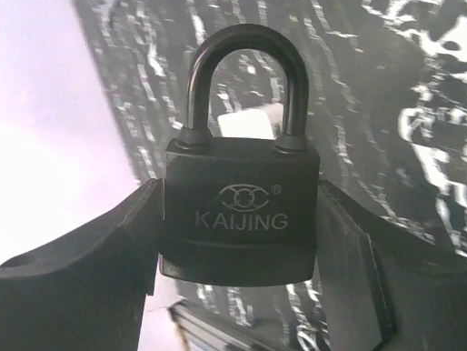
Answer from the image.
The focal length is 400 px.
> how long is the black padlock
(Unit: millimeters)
Approximately 90mm.
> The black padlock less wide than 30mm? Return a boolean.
False
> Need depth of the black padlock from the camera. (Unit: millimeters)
Approximately 132mm.
